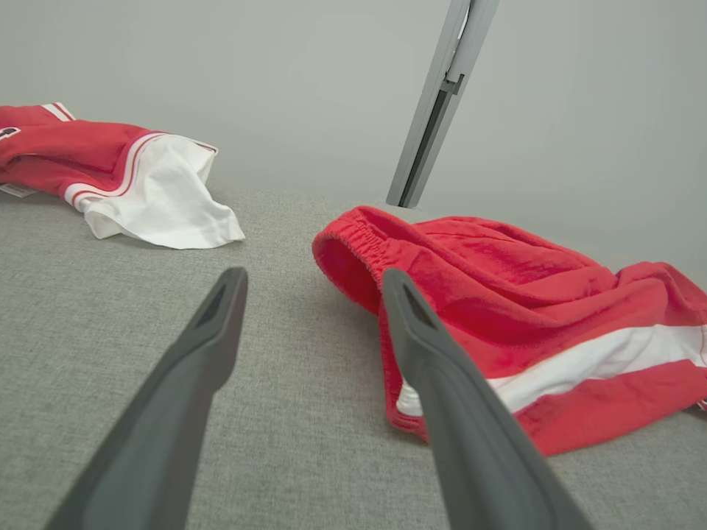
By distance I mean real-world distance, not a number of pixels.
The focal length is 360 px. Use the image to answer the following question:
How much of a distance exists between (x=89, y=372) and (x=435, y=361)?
0.588 feet

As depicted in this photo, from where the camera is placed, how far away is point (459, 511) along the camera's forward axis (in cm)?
6.1

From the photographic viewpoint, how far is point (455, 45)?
0.61m

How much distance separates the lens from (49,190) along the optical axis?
0.26 m

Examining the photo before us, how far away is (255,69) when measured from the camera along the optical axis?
23.31 inches

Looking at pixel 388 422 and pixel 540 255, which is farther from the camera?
pixel 540 255

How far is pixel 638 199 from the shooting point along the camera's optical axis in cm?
79.4

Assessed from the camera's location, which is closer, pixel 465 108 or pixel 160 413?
pixel 160 413

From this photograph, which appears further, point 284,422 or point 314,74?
point 314,74

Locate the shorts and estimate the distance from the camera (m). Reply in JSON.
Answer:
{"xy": [518, 308], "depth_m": 0.210}

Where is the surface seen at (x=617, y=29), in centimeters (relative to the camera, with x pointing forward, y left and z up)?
(60.4, -44.4, 39.7)

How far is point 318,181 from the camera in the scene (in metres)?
0.71

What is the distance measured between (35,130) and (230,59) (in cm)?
41.6

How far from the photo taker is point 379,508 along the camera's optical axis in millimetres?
160

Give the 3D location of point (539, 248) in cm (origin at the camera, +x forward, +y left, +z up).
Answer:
(26.7, -13.2, 1.2)

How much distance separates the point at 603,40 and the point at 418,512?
0.78 metres

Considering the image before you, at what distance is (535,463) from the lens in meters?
0.06

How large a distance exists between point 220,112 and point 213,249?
46.3 centimetres
